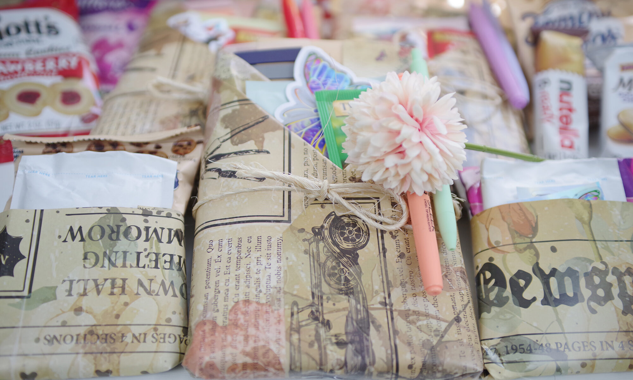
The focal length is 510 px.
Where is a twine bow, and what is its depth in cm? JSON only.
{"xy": [320, 195], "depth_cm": 27.2}
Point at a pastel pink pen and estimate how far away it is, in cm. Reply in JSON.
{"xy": [425, 242], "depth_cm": 25.2}
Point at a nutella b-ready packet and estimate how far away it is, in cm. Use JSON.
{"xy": [560, 97], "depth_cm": 36.3}
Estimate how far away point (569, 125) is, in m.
0.358
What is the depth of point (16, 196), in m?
0.276
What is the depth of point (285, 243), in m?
0.266
